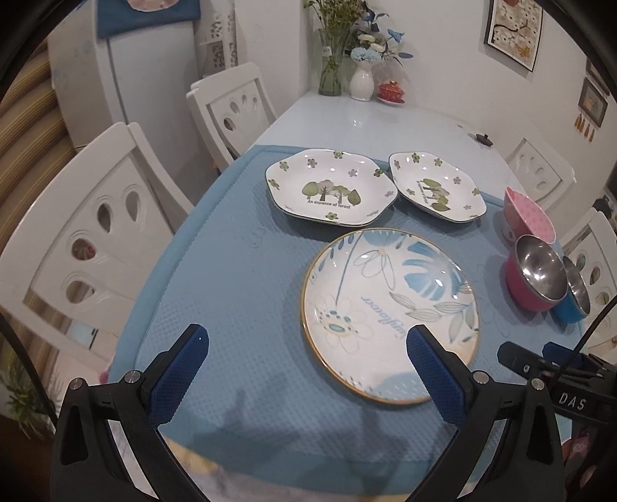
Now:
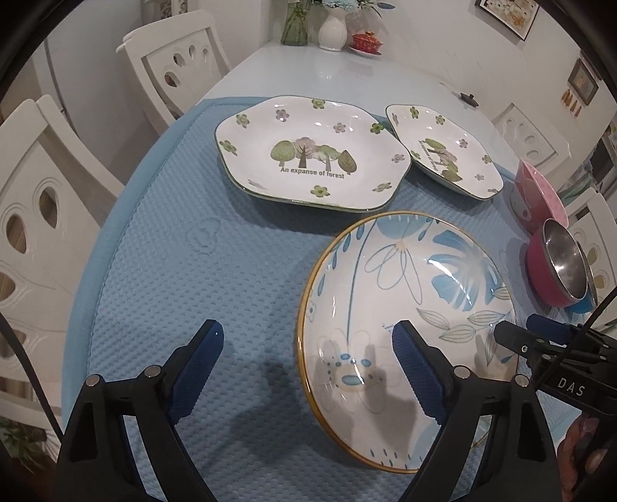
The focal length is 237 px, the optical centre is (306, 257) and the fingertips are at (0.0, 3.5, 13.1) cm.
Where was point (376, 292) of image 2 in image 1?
[360, 278]
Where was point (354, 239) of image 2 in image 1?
[347, 243]
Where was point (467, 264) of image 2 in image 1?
[435, 267]
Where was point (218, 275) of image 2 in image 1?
[261, 261]
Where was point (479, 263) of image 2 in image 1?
[446, 266]
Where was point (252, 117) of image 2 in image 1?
[290, 164]
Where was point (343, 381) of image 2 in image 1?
[329, 326]
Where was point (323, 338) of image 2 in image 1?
[319, 297]
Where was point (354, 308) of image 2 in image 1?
[343, 285]
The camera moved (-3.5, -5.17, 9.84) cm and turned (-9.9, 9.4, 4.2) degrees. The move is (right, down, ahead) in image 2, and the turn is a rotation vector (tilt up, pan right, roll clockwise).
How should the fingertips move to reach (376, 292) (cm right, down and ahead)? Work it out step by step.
In image 1: (360, 278)
Lens distortion: small
With the camera's turn undone = (360, 278) rotated by (9.9, -9.4, -4.2) degrees = (320, 234)
Parallax in y = 234 - 292 = -58 px
Pixels from centre = 234 - 257 = -23 px
Depth = (focal length × move down - pixels from centre × move ahead) / parallax = (237 × (-5.17) - (-23) × 9.84) / (-58) = (-1225.29 - (-226.32)) / (-58) = -998.97 / (-58) = 17.2 cm
Right of the camera ≈ 5.3 cm
Down from the camera ≈ 2.6 cm
Offset = (right, down, depth) - fingertips = (5.3, 2.6, 17.2) - (0.0, 3.5, 13.1) = (5.3, -0.9, 4.1) cm
Between the fingers? no
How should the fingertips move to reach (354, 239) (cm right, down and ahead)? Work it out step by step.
In image 1: (347, 243)
Lens distortion: small
With the camera's turn undone = (347, 243) rotated by (9.9, -9.4, -4.2) degrees = (306, 200)
Parallax in x = 306 - 354 = -48 px
Pixels from centre = 306 - 306 = 0 px
Depth = (focal length × move right - pixels from centre × move ahead) / parallax = (237 × (-3.5) - 0 × 9.84) / (-48) = (-829.5 - 0) / (-48) = -829.5 / (-48) = 17.3 cm
Right of the camera = (x - centre x) × depth / focal length = (354 - 306) × 17.3 / 237 = 3.5 cm
Down from the camera = (y - centre y) × depth / focal length = (239 - 257) × 17.3 / 237 = -1.3 cm
Offset = (right, down, depth) - fingertips = (3.5, -1.3, 17.3) - (0.0, 3.5, 13.1) = (3.5, -4.8, 4.2) cm
Between the fingers? no
